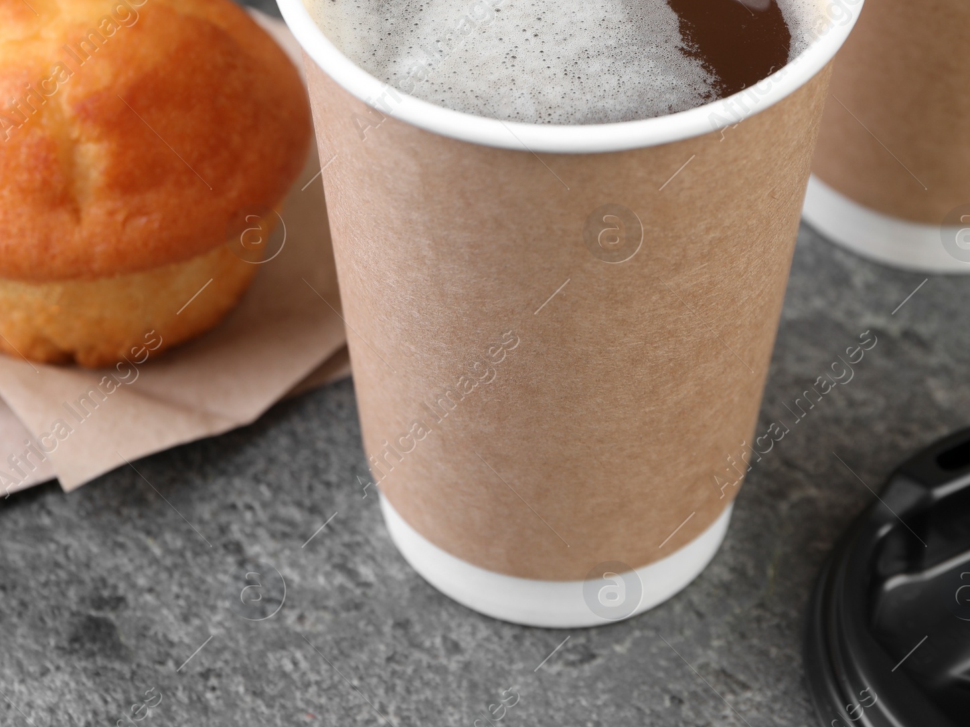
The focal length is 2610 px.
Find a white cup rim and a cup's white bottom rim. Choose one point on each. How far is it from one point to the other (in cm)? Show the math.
White cup rim: pixel (540, 129), depth ≈ 37.1 cm
Cup's white bottom rim: pixel (553, 591), depth ≈ 45.1 cm
Difference across the image ≈ 8.2 cm
Depth difference = 45.1 − 37.1 = 8.0 cm
Total distance = √(difference across the image² + depth difference²) = √(8.2² + 8.0²) = 11.5 cm
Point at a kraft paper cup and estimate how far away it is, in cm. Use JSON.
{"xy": [566, 232], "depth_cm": 38.4}
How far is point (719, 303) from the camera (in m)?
0.405
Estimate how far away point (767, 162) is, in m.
0.391
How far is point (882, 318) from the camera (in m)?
0.523
